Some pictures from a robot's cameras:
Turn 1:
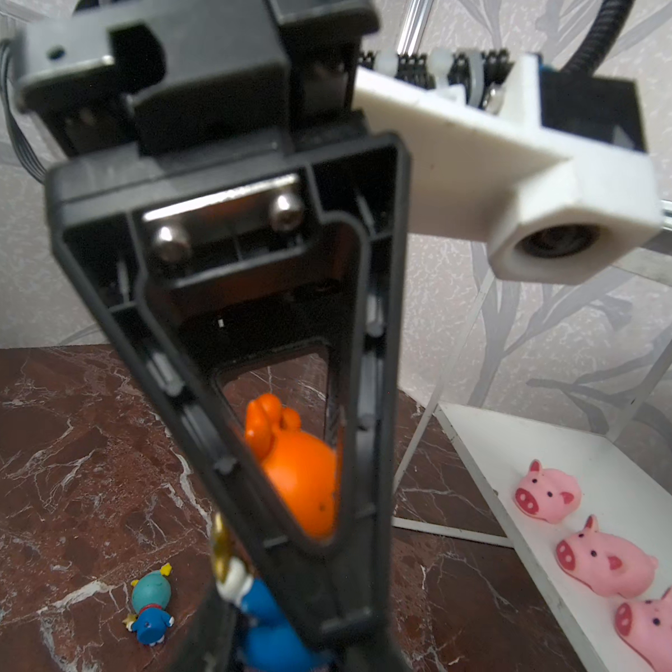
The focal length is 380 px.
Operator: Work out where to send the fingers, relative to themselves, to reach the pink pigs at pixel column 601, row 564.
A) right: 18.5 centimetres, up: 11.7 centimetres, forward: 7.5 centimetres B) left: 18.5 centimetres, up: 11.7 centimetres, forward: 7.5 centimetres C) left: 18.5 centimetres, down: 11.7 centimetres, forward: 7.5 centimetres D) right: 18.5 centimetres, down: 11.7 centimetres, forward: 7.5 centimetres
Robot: D) right: 18.5 centimetres, down: 11.7 centimetres, forward: 7.5 centimetres
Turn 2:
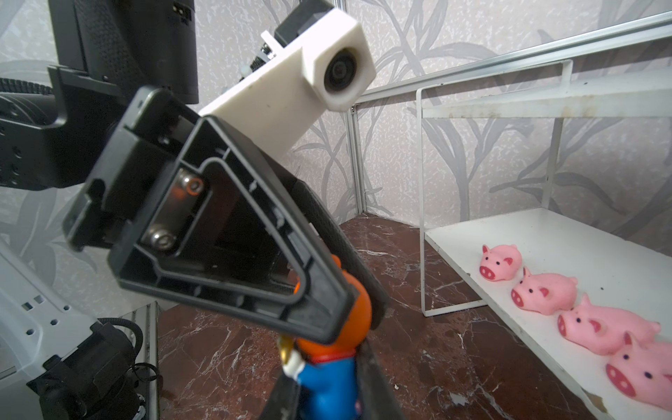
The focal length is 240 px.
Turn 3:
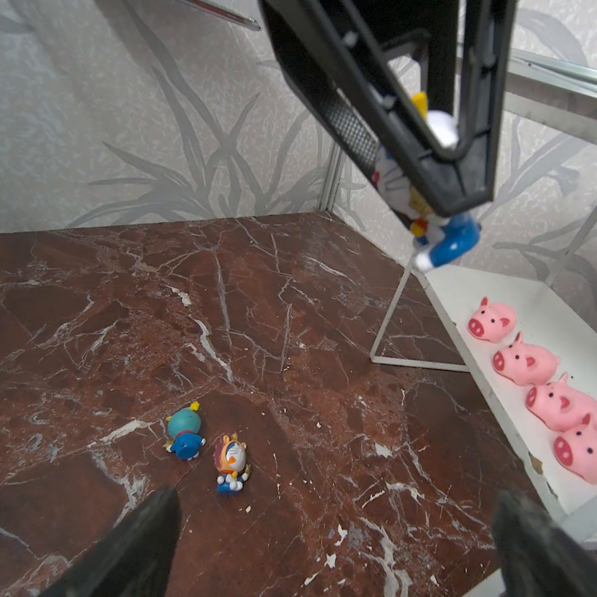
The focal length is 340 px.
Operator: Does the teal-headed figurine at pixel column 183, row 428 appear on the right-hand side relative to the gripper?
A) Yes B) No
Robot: B) No
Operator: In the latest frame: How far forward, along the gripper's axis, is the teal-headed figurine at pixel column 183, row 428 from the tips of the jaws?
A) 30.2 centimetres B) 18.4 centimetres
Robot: B) 18.4 centimetres
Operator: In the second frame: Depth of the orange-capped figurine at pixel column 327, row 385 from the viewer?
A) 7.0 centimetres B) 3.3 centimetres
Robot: A) 7.0 centimetres
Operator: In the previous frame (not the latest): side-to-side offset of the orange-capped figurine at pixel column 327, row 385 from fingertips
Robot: right: 0.1 centimetres
